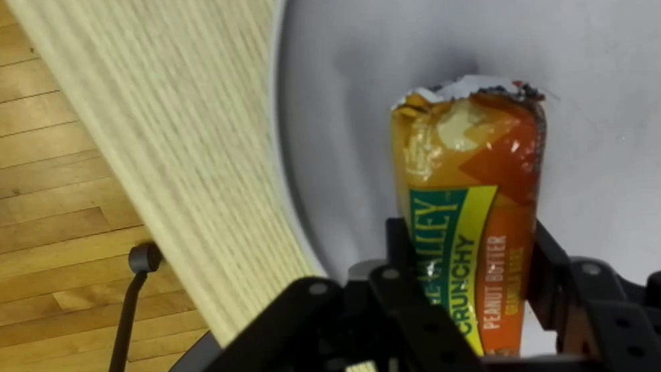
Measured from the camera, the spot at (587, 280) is 12 centimeters away.
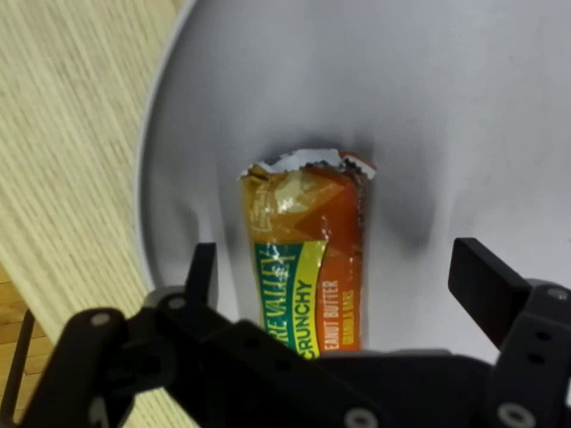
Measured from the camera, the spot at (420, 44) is 15 centimeters away.
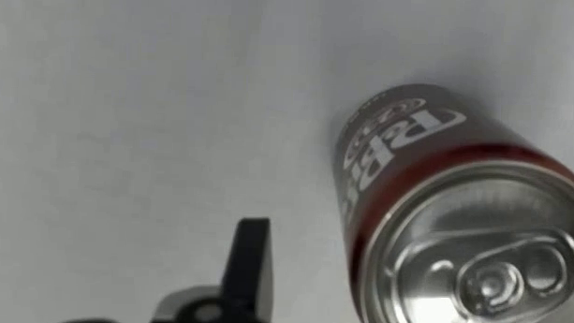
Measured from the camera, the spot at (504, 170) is 14 centimeters away.
